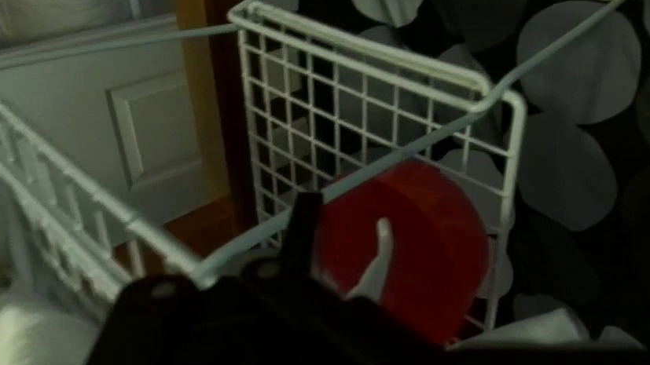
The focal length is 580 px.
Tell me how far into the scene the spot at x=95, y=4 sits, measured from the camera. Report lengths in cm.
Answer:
The camera is 152.9cm from the spot at x=95, y=4.
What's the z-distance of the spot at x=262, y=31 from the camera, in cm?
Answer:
The spot at x=262, y=31 sits about 40.9cm away.
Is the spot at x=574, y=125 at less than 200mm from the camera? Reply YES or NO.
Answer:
NO
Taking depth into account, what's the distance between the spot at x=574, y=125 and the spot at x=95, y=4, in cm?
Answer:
Best guess: 141.7cm.
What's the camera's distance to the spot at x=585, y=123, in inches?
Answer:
Depth: 16.6in.
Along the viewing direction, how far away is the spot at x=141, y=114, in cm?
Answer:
Estimated at 144.0cm.
